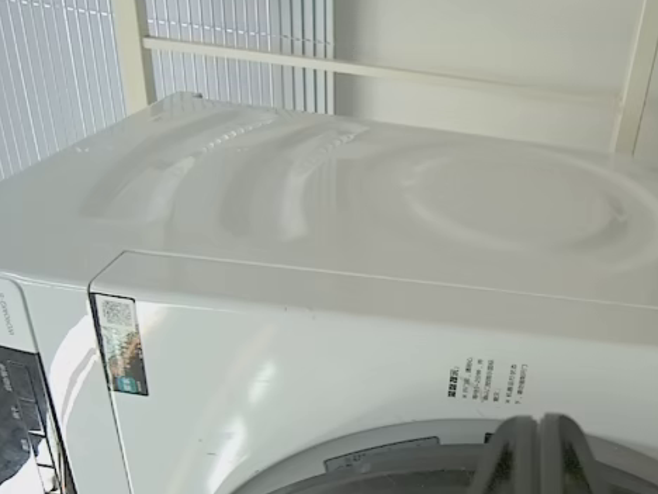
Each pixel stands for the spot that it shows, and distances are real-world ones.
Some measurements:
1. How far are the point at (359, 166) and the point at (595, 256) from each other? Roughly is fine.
278 millimeters
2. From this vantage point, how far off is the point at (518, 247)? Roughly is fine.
537 millimeters
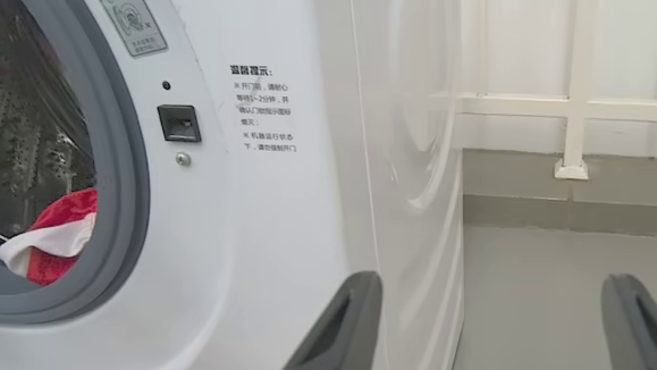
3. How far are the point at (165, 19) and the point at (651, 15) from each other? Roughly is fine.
1211 millimeters
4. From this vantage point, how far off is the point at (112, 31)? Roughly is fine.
374 millimeters
